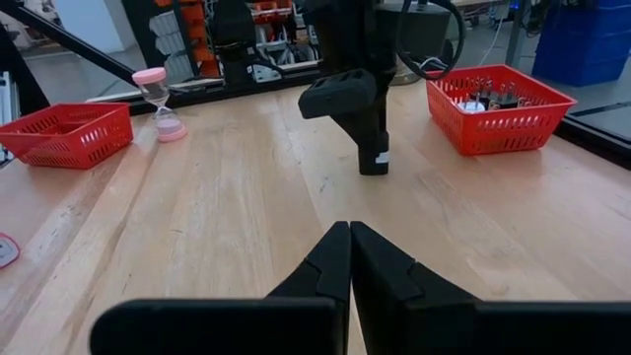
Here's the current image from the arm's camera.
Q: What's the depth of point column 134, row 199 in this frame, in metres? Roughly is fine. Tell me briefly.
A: In this image, the depth of point column 134, row 199 is roughly 0.36 m.
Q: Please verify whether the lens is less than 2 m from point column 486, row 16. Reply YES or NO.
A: NO
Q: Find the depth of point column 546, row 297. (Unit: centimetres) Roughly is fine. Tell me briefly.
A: The z-distance from the camera to point column 546, row 297 is 21 cm.
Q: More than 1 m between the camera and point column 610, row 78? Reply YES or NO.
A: YES
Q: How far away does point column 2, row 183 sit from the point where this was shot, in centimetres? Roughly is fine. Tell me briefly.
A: The distance from the camera to point column 2, row 183 is 42 cm.
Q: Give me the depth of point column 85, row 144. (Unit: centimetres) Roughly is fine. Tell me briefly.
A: The range from the camera to point column 85, row 144 is 42 cm.
